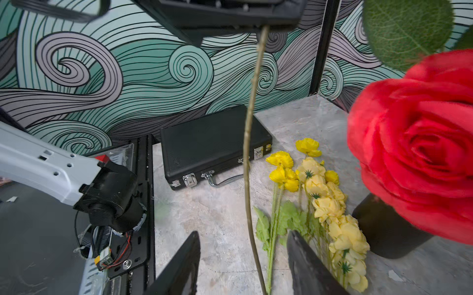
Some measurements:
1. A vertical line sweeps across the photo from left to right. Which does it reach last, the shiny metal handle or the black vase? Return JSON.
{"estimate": "the black vase"}
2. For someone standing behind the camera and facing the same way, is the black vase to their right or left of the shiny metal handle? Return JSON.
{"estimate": "right"}
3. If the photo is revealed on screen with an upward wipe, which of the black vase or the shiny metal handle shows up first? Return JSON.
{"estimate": "the black vase"}
